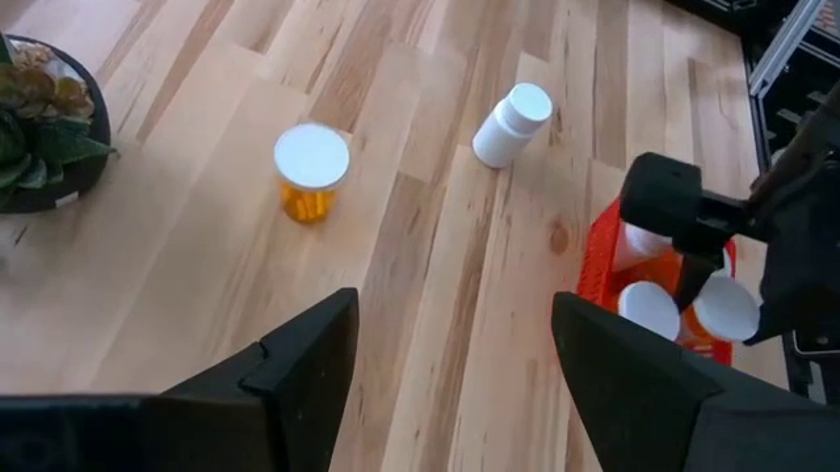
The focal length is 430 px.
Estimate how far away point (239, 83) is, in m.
0.337
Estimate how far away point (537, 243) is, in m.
0.365
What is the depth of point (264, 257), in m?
0.295
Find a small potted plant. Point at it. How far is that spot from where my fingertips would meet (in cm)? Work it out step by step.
Where the fingertips would meet: pixel (462, 314), depth ≈ 11.0 cm
Small potted plant: pixel (57, 150), depth ≈ 21.7 cm
Forward = object depth - fingertip depth = 21.7 - 11.0 = 10.7 cm
Right of the fingertips ≈ -19.9 cm
Down from the fingertips ≈ -6.6 cm
Straight-line distance = √(forward² + right² + down²) = √(10.7² + (-19.9)² + (-6.6)²) = 23.5 cm
